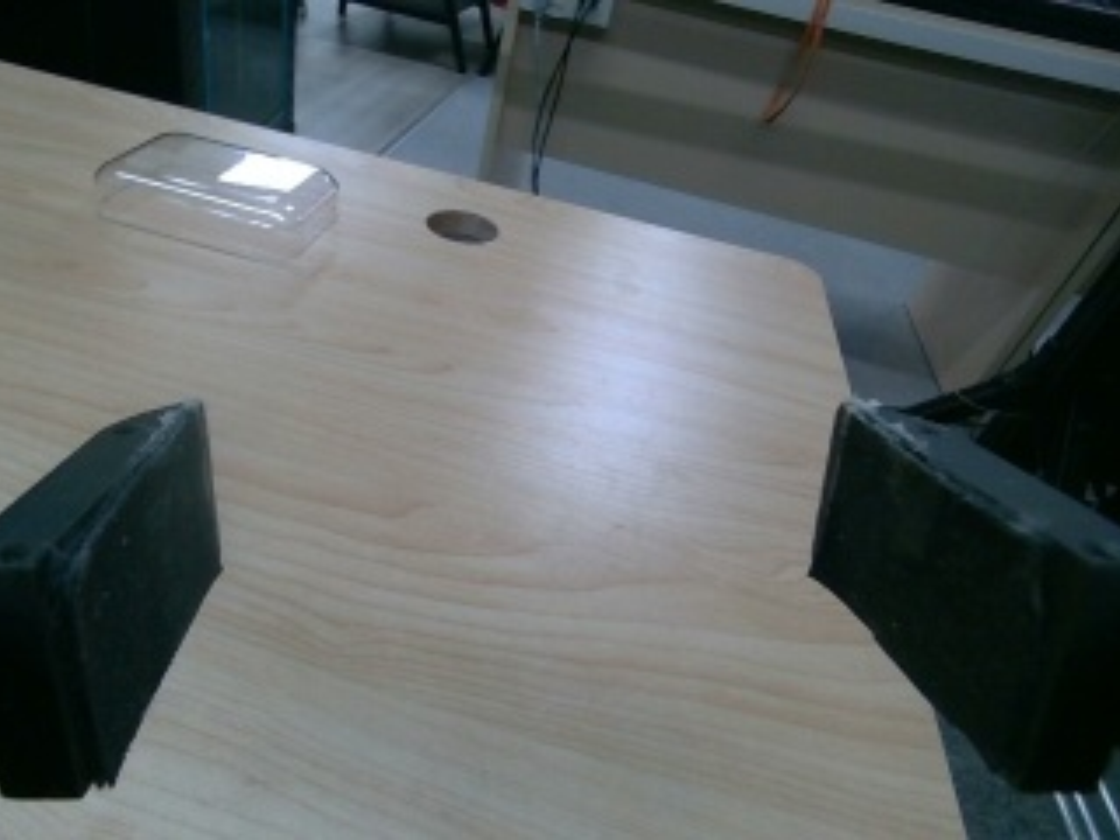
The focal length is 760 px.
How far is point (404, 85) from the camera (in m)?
2.776
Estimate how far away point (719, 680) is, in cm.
26.2
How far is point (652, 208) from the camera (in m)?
1.741
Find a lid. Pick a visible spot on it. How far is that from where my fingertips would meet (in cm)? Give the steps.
Where the fingertips would meet: pixel (534, 463), depth: about 11.2 cm
Lid: pixel (236, 201), depth: about 43.1 cm
Forward = object depth - fingertip depth = 43.1 - 11.2 = 31.9 cm
Right of the fingertips: about -14.4 cm
Down from the fingertips: about -13.0 cm
Distance = sqrt(forward^2 + right^2 + down^2) = sqrt(31.9^2 + (-14.4)^2 + (-13.0)^2) = 37.3 cm
